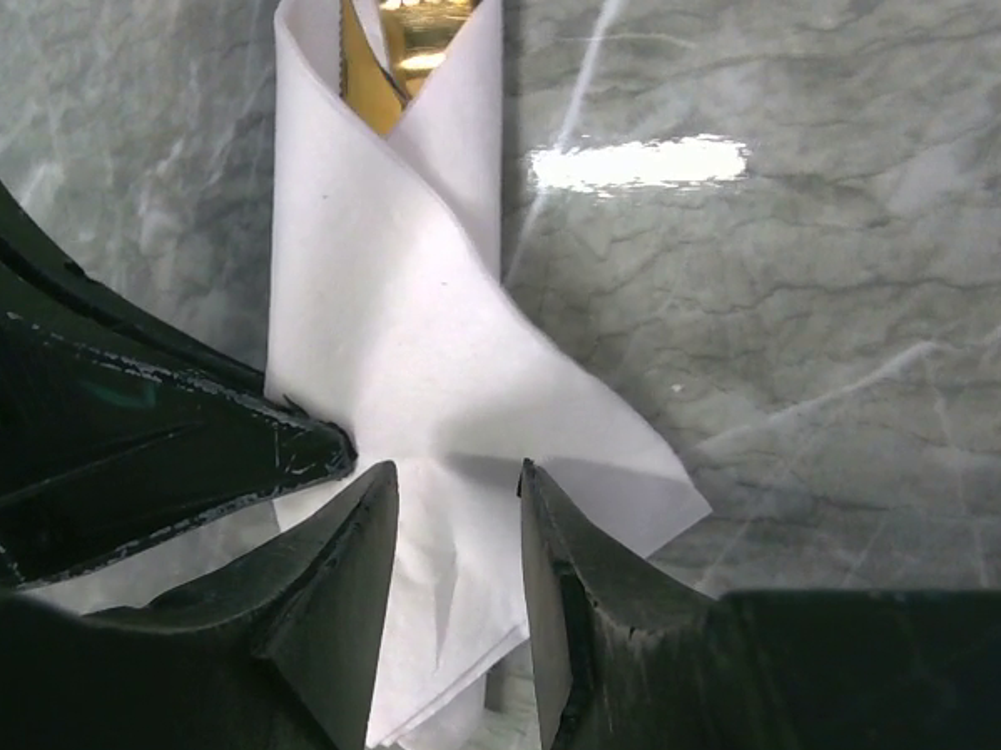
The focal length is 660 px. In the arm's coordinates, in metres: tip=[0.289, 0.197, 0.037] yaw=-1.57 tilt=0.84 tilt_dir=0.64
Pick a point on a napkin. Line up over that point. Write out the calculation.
Napkin: pixel (401, 341)
Spot straight below the gripper: (495, 459)
Error right in the picture ≈ -0.022 m
Error up in the picture ≈ 0.028 m
Picture right, in the arm's axes = (cos(yaw), sin(yaw)) = (cos(-1.57), sin(-1.57)) = (0.001, -1.000)
Picture up, in the arm's axes = (-sin(yaw), cos(yaw)) = (1.000, 0.001)
Move = error right × picture right + error up × picture up = -0.022 × (0.001, -1.000) + 0.028 × (1.000, 0.001) = (0.028, 0.022) m
Target = tip + move = (0.289, 0.197) + (0.028, 0.022) = (0.317, 0.219) m
Length of the move = √(0.028² + 0.022²) = 0.036 m
Already lined up (within 0.02 m)? 0.036 ≥ 0.02, so no
